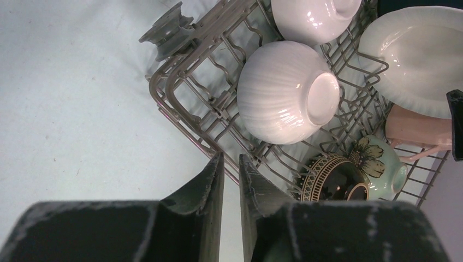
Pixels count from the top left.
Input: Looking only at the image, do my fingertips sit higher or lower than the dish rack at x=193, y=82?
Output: lower
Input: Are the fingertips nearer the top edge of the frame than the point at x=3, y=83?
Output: no
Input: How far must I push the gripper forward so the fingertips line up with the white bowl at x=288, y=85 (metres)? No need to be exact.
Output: about 0.09 m
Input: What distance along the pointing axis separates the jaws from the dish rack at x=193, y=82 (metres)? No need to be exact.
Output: about 0.11 m
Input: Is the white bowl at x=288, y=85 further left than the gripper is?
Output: no
